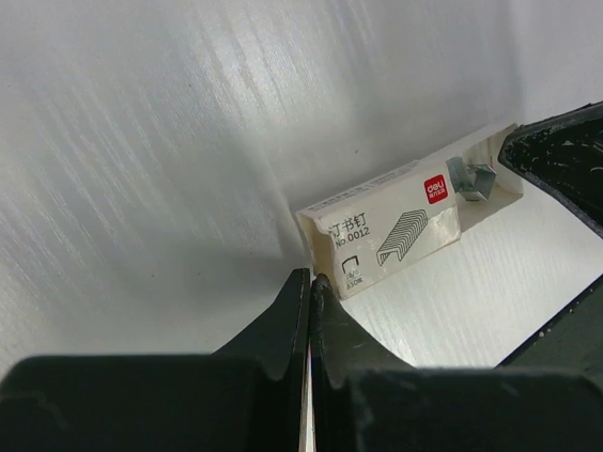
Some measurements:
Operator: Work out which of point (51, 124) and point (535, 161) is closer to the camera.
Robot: point (51, 124)
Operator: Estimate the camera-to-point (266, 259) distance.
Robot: 14.3 cm
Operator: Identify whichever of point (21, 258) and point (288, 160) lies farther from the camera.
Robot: point (288, 160)
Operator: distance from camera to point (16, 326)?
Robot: 11.6 cm
